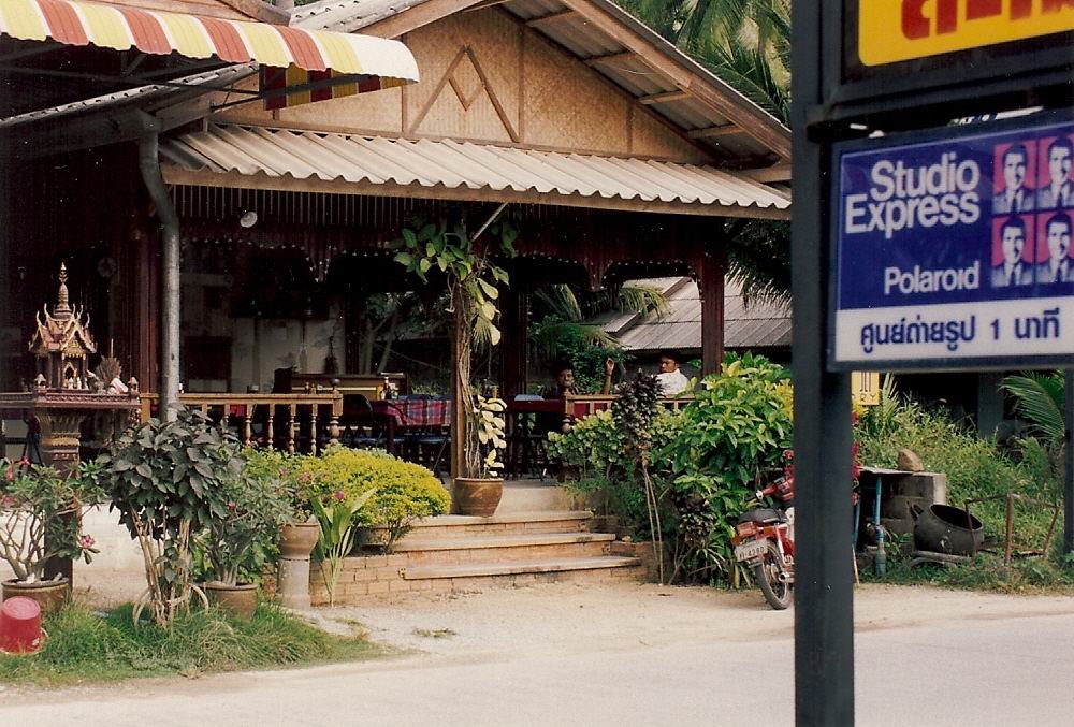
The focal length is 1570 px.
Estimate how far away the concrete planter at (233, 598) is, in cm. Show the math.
Edge pixels: (204, 592), (259, 596)
Physical size: about 35.8 cm
Size in the image = sqrt((259 - 204)^2 + (596 - 592)^2) = 55 px
Distance from the camera = focal length * physical size / size in the image = 1570 * 35.8 / 55 = 1021.9 cm
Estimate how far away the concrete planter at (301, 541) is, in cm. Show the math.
Edge pixels: (279, 541), (317, 541)
Physical size: about 28.8 cm
Size in the image = 317 - 279 = 38 px
Distance from the camera = focal length * physical size / size in the image = 1570 * 28.8 / 38 = 1189.9 cm
